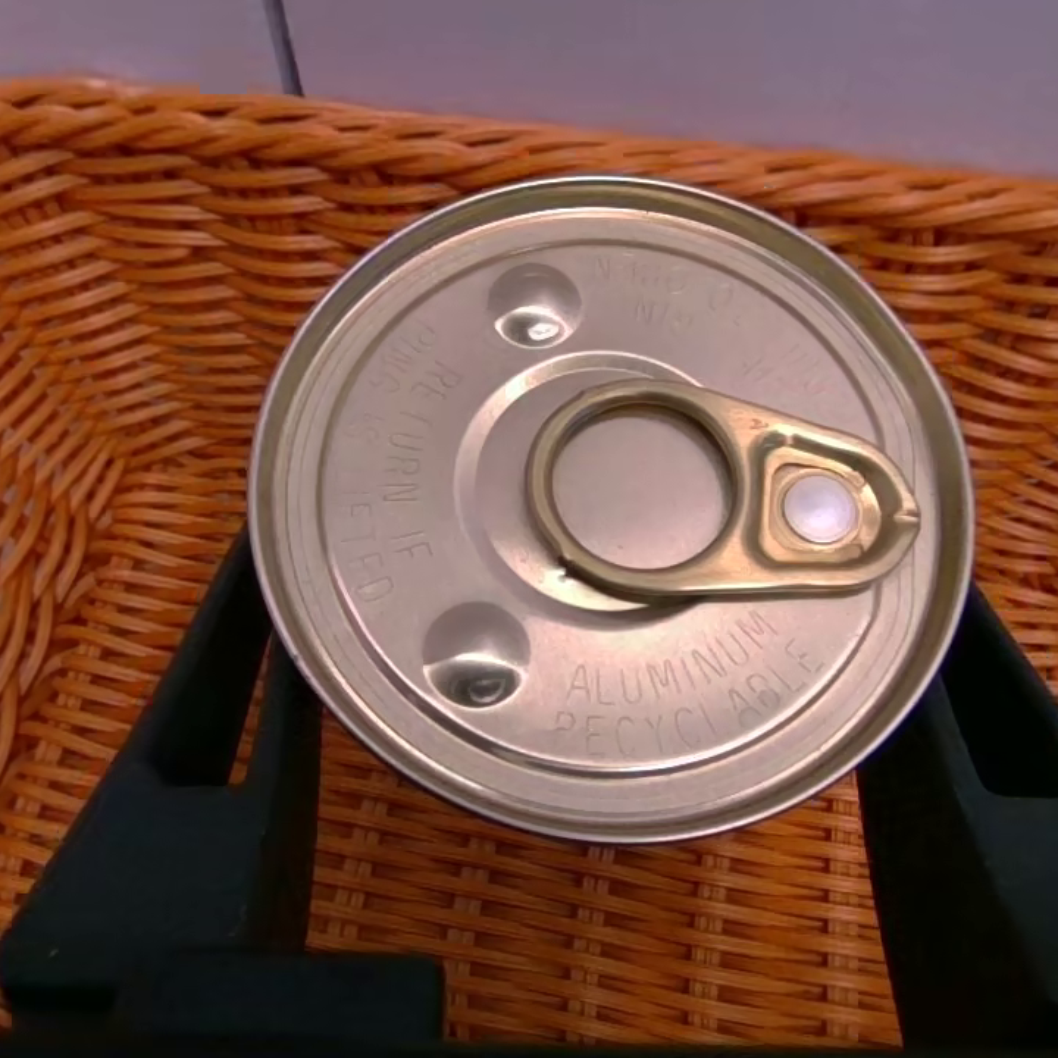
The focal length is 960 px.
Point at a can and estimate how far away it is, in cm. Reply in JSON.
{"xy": [609, 504], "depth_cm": 9.0}
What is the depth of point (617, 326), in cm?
9.7
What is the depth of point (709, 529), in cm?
8.9
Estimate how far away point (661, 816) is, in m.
0.083
